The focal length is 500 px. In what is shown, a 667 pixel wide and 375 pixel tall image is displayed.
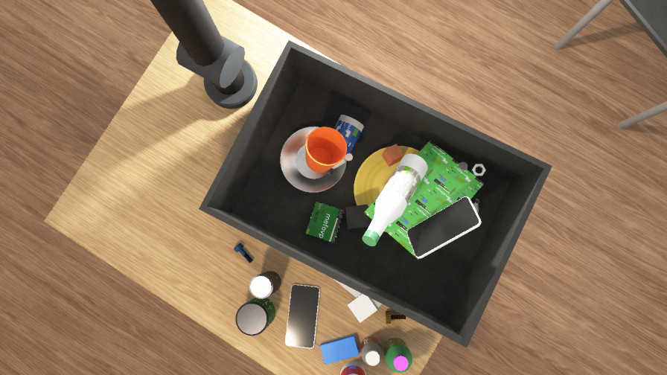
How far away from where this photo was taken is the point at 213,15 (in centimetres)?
130.7

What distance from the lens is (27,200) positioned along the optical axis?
1.933 metres

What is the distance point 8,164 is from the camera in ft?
6.402

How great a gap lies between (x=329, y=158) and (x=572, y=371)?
129.2 cm

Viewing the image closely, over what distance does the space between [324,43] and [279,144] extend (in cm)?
84.1

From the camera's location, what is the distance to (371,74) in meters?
1.942

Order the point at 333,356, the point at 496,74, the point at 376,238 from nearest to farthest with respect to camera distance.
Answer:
the point at 376,238
the point at 333,356
the point at 496,74

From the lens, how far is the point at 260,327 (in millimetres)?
1108

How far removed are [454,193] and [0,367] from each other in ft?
5.903

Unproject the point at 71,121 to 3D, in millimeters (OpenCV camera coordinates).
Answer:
(-1020, -256, 1962)

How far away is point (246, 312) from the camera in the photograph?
1112 millimetres

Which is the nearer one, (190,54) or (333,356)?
(190,54)

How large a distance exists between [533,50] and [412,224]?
1.186 meters

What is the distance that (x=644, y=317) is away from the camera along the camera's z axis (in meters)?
1.810

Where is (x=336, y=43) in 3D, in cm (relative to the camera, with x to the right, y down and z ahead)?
(1.3, -55.9, 196.0)

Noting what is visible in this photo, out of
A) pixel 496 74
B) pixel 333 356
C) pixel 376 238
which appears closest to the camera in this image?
pixel 376 238

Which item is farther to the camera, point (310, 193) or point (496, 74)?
point (496, 74)

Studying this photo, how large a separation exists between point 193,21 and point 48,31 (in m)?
1.478

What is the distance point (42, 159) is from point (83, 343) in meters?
0.718

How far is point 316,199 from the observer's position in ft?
4.076

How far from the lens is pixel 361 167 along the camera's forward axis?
1226 millimetres

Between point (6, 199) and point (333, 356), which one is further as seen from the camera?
point (6, 199)

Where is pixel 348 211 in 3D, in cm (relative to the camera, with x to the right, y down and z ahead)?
(3.4, 5.6, 116.9)
